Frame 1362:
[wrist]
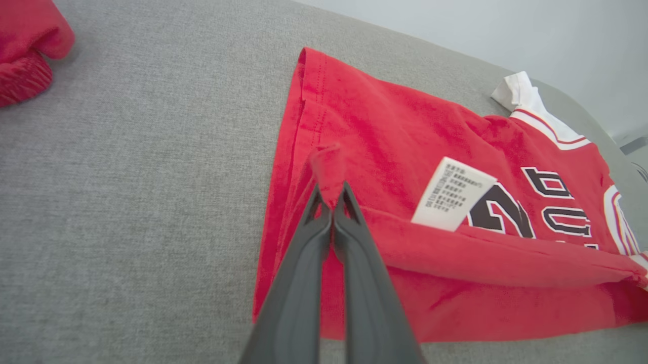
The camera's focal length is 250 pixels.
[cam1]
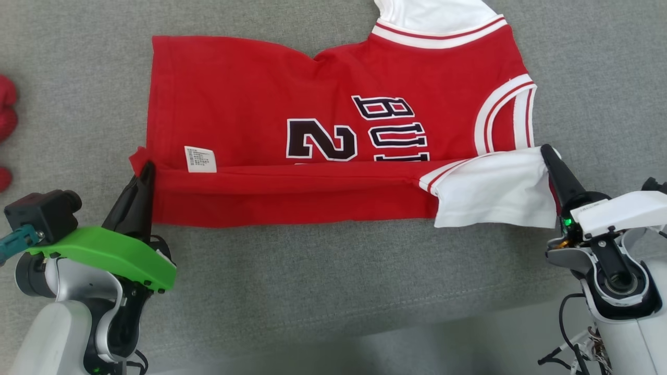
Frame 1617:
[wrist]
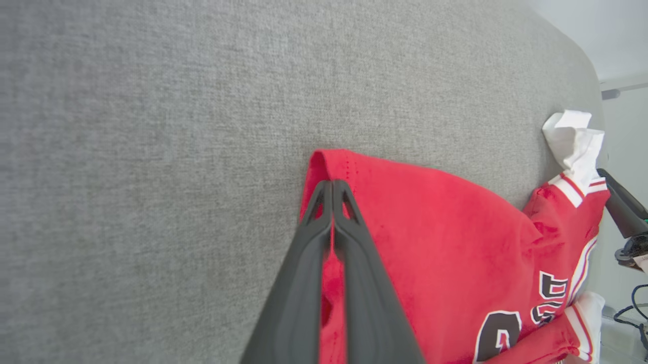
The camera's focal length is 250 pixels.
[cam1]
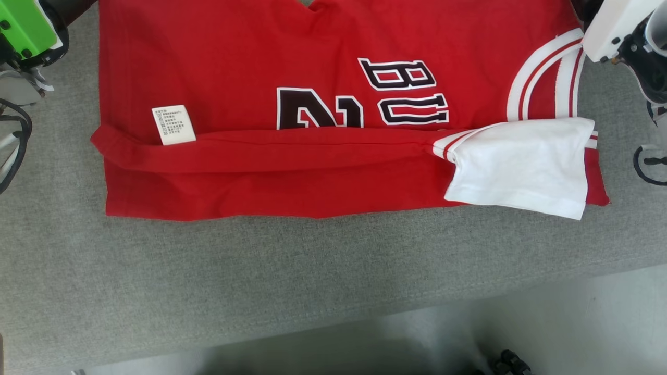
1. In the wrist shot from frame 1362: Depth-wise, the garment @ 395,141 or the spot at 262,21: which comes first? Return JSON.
{"estimate": "garment @ 395,141"}
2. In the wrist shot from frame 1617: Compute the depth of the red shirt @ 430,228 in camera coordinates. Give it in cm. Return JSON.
{"estimate_cm": 13.4}
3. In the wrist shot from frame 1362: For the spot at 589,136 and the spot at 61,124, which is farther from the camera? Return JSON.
{"estimate": "spot at 589,136"}
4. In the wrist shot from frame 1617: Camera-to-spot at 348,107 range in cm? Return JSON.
{"estimate_cm": 11.0}
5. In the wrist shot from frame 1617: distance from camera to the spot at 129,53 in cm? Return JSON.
{"estimate_cm": 7.2}
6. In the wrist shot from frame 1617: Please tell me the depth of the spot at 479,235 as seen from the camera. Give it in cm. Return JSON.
{"estimate_cm": 15.0}
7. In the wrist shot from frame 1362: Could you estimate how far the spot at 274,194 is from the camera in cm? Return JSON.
{"estimate_cm": 14.5}
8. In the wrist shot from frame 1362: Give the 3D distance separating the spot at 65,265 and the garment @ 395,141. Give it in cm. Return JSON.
{"estimate_cm": 19.8}
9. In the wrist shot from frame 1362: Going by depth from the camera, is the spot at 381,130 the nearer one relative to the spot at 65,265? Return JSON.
{"estimate": false}
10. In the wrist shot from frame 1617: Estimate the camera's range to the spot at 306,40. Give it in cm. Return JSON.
{"estimate_cm": 10.2}
